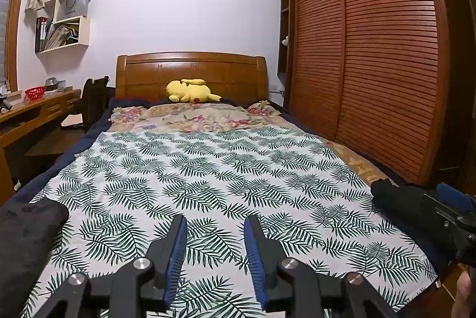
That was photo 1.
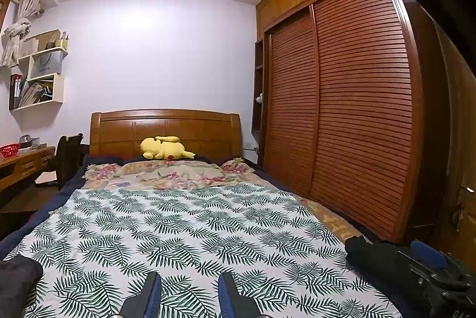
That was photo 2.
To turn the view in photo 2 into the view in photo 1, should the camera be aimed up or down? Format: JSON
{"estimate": "down"}
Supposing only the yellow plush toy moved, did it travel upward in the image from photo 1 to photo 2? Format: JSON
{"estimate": "no"}
